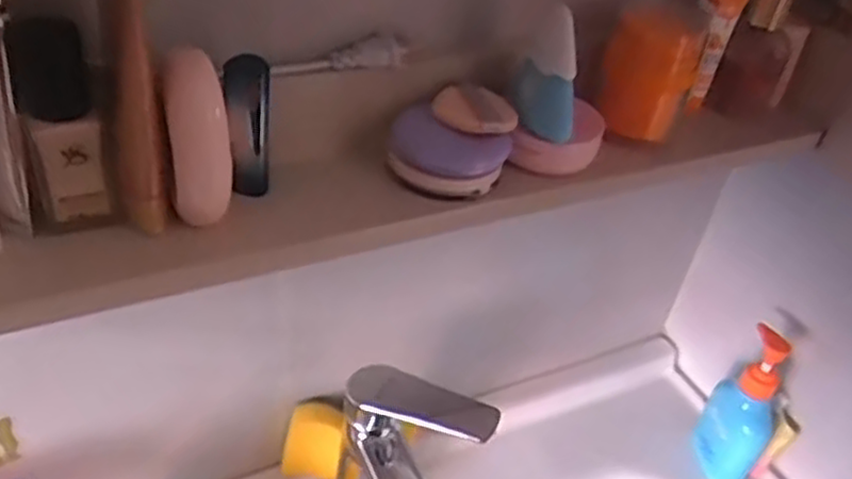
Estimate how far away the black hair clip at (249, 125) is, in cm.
42.6
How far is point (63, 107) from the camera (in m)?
0.364
